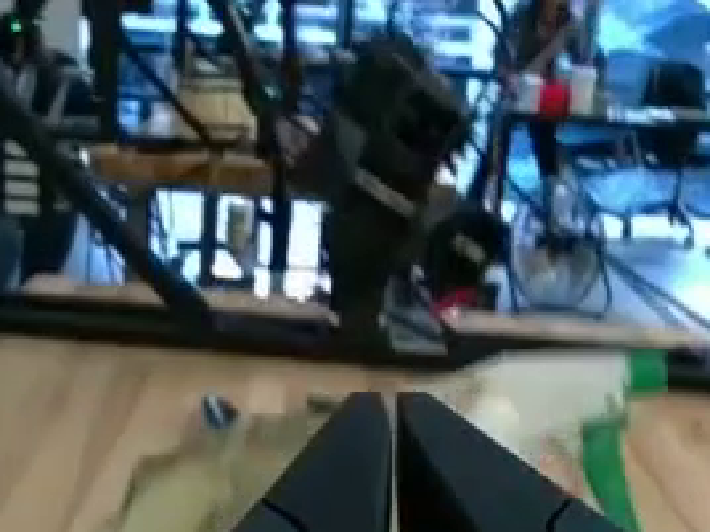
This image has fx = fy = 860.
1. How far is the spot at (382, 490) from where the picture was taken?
7.8cm
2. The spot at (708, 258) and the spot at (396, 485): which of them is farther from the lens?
The spot at (708, 258)
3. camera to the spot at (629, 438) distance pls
71.0cm
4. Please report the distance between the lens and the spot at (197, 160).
185.8cm
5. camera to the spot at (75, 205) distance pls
77.2cm
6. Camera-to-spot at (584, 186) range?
447.5cm
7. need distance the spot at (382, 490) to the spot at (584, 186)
457.0cm
